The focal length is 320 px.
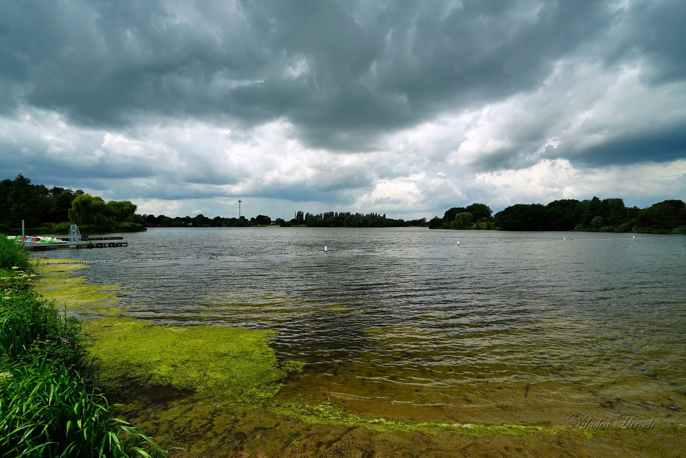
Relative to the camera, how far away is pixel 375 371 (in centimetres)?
854

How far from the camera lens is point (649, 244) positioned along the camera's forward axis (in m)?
66.6

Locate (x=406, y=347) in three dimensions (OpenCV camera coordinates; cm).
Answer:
(205, 384, 1027)

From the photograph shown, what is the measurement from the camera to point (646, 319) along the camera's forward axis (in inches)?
533

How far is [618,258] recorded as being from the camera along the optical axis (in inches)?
1606

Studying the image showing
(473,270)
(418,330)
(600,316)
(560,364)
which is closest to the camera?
(560,364)

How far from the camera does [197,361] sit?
916cm

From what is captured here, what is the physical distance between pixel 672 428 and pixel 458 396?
3805 millimetres

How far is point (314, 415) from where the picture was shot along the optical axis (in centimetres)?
641

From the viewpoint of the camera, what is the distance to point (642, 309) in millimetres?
15336

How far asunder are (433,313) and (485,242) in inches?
2754

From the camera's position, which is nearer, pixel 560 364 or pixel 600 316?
pixel 560 364

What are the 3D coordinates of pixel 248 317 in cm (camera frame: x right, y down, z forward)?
(-416, 390, 1397)

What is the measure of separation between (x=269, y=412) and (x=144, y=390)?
126 inches

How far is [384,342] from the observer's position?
1081cm

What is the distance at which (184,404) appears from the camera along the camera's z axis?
22.1 feet

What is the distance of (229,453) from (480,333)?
9535mm

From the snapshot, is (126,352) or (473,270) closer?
(126,352)

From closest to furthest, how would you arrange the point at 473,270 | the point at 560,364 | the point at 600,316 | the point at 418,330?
the point at 560,364
the point at 418,330
the point at 600,316
the point at 473,270

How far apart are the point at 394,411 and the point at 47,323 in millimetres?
9226

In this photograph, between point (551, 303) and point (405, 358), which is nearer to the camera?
point (405, 358)

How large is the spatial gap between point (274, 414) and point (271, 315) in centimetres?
811

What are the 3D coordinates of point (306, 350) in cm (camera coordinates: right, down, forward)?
(-115, 385, 1012)
